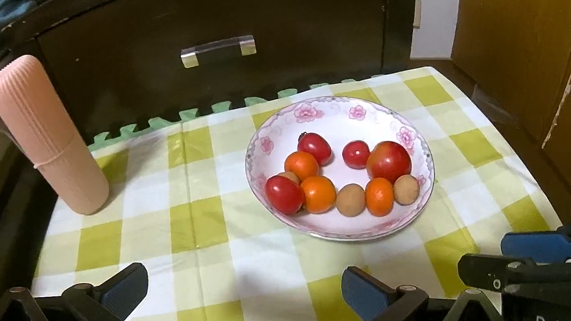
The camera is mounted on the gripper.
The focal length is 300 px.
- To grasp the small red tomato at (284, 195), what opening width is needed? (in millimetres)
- I'd say 35 millimetres.
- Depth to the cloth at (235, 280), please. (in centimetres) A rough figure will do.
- Estimated at 25 centimetres.
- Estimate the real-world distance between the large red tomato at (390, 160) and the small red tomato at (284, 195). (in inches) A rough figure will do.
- 4 inches
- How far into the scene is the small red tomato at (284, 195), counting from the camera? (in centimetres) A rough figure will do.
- That's 24 centimetres.
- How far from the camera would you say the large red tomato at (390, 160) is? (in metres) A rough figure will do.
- The depth is 0.25 metres.
